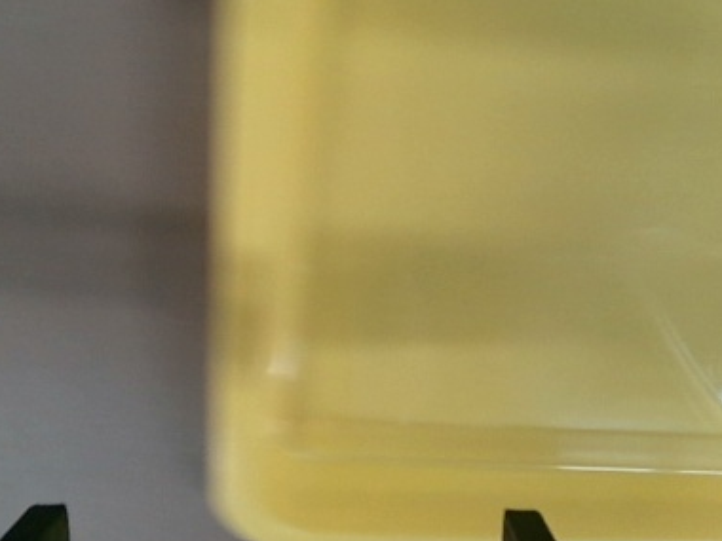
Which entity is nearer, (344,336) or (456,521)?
(344,336)

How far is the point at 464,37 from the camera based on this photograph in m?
0.20

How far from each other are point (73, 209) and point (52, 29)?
2.19 inches

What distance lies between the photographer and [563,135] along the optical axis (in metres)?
0.22

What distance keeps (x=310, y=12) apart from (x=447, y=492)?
0.632 feet

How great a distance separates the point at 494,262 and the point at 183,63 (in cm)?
11.7

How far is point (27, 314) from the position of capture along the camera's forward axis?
246mm

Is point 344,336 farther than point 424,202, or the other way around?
point 344,336

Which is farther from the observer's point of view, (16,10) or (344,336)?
(344,336)

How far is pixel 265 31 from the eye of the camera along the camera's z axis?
176mm

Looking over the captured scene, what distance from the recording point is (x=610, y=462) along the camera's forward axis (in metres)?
0.30

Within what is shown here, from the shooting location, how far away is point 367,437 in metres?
0.29

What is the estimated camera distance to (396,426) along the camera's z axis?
0.934 ft

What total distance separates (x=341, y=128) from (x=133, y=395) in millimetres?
130

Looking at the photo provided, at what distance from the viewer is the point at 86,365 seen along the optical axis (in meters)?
0.26

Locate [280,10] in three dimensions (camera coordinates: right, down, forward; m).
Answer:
(-0.020, -0.064, 0.180)

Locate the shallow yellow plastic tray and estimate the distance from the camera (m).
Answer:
(491, 90), 0.211 m

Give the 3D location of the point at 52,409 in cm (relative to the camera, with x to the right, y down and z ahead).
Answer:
(-11.5, 5.2, 27.0)
